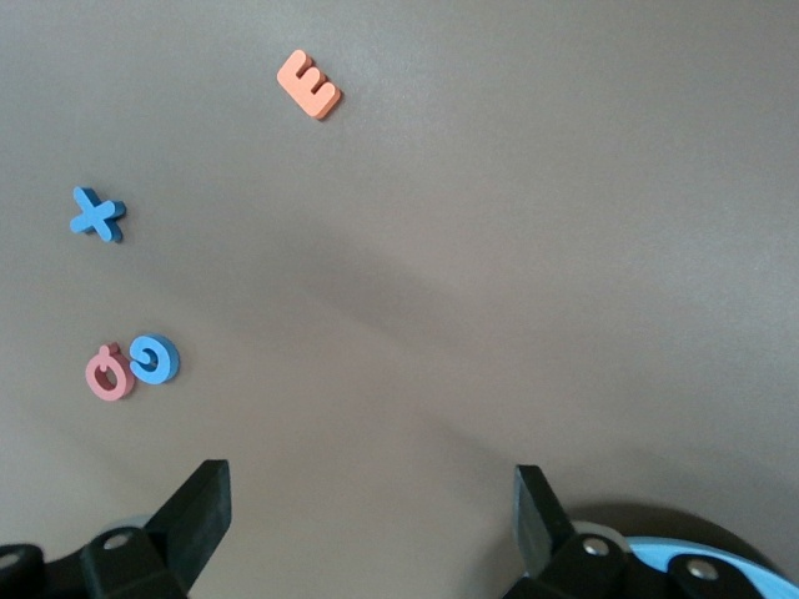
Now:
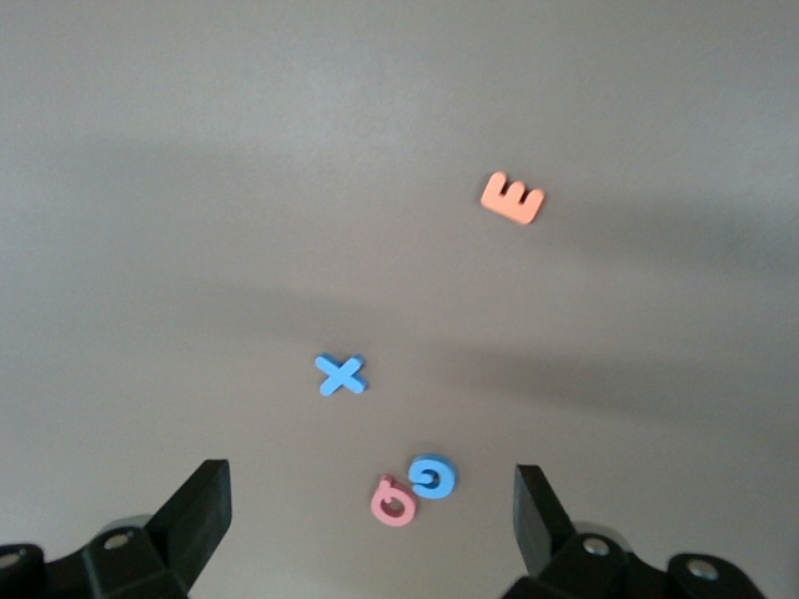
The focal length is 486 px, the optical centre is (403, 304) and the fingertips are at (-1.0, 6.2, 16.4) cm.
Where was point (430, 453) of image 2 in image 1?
[157, 333]
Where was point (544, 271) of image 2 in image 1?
[319, 176]
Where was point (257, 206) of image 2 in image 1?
out of view
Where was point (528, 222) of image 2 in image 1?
[315, 116]
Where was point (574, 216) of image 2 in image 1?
[363, 127]
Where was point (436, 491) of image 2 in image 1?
[151, 374]
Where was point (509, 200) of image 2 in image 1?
[303, 85]
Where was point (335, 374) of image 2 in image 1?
[89, 212]
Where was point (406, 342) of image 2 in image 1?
[170, 204]
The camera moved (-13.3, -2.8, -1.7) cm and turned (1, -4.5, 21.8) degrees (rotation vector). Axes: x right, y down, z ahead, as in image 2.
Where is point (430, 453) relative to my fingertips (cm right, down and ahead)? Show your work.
Same point in image 1: (157, 333)
Lens distortion: small
With the camera's turn undone = (157, 333) rotated by (-1, 4.5, -21.8) degrees = (230, 420)
Shift in x = 230 - 430 = -200 px
Pixels from centre = 230 - 403 = -173 px
Depth = (focal length × move right - pixels from centre × move ahead) / shift = (486 × (-13.3) - (-173) × (-1.7)) / (-200) = (-6463.8 - 294.1) / (-200) = -6757.9 / (-200) = 33.8 cm
Right of the camera = (x - centre x) × depth / focal length = (430 - 403) × 33.8 / 486 = 1.9 cm
Down from the camera = (y - centre y) × depth / focal length = (453 - 304) × 33.8 / 486 = 10.4 cm
From the fingertips = (right, down, depth) - fingertips = (1.9, 10.4, 33.8) - (-1.0, 6.2, 16.4) = (2.9, 4.2, 17.4) cm
Between the fingers? no
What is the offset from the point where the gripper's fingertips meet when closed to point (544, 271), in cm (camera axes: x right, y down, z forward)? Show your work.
Same point in image 1: (319, 176)
Lens distortion: small
With the camera's turn undone = (319, 176) rotated by (-1, 4.5, -21.8) degrees = (318, 219)
Shift in x = 318 - 544 = -226 px
Pixels from centre = 318 - 403 = -85 px
Depth = (focal length × move right - pixels from centre × move ahead) / shift = (486 × (-13.3) - (-85) × (-1.7)) / (-226) = (-6463.8 - 144.5) / (-226) = -6608.3 / (-226) = 29.2 cm
Right of the camera = (x - centre x) × depth / focal length = (544 - 403) × 29.2 / 486 = 8.5 cm
Down from the camera = (y - centre y) × depth / focal length = (271 - 304) × 29.2 / 486 = -2.0 cm
From the fingertips = (right, down, depth) - fingertips = (8.5, -2.0, 29.2) - (-1.0, 6.2, 16.4) = (9.5, -8.2, 12.8) cm
Between the fingers? no
